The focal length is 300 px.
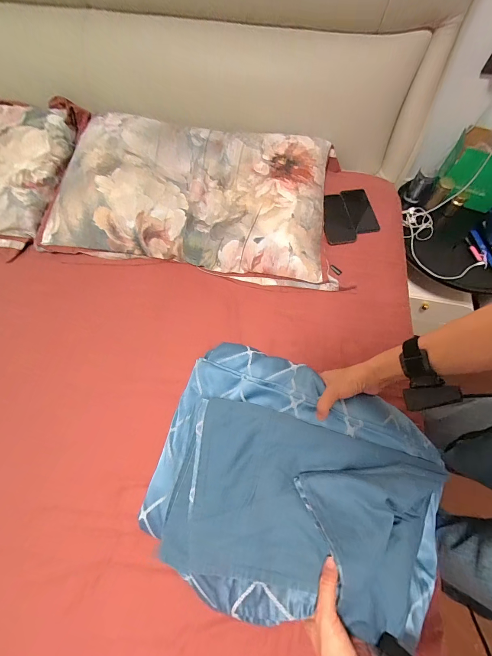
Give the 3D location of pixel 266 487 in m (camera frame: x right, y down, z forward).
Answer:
(0.031, 0.242, 0.462)

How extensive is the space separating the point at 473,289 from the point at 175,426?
3.257ft

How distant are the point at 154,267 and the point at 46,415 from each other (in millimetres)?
393

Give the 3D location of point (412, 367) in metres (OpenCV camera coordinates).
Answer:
(0.233, 0.056, 0.426)

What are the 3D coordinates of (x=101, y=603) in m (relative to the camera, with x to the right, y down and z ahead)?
(-0.224, 0.427, 0.471)

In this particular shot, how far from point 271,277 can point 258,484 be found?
0.454 m

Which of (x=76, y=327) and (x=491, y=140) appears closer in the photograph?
(x=76, y=327)

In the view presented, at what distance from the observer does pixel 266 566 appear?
15.77 inches

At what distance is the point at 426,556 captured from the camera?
1.512 feet

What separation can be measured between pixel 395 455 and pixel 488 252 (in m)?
0.922

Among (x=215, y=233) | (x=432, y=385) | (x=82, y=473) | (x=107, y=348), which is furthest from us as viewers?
(x=215, y=233)

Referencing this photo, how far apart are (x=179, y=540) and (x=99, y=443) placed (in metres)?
0.234

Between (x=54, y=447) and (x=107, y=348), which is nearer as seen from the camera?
(x=54, y=447)

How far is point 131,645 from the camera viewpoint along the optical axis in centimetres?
45.2

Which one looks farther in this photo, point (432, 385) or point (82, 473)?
point (82, 473)

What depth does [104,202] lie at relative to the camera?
2.362 ft

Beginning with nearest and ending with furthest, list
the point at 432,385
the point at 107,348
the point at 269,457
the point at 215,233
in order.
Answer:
the point at 432,385
the point at 269,457
the point at 107,348
the point at 215,233

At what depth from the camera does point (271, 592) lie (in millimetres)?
383

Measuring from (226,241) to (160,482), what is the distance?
0.519 meters

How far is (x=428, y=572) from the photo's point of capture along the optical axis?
450 millimetres

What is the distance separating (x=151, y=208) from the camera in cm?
74.1

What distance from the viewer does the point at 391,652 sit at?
0.338 metres

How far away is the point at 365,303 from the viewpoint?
28.68 inches
